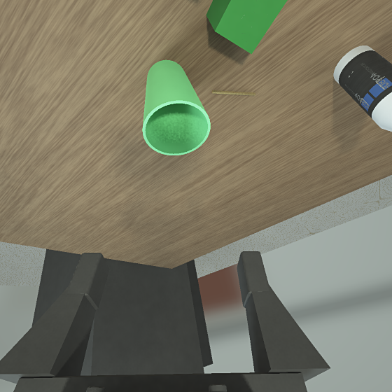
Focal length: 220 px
I need to know: is the bottle @ (367, 82) over 8in from the camera? Answer in JSON. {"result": true}
Which one is more distant from the lens: the point at (122, 363) or the cup @ (174, 119)? Answer in JSON. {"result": "point at (122, 363)"}
distance camera the point at (45, 113)
Use inches. Answer in JSON. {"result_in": 12.3}
Next, the distance between the point at (116, 355) and the cup @ (174, 119). Use inches. Answer in JSON. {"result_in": 33.6}
Depth of the point at (256, 73) from the viewer, in inches? Answer in JSON. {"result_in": 12.6}
Given the point at (180, 327) and the point at (116, 355), return the one farther from the camera. Answer in JSON. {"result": "point at (180, 327)"}
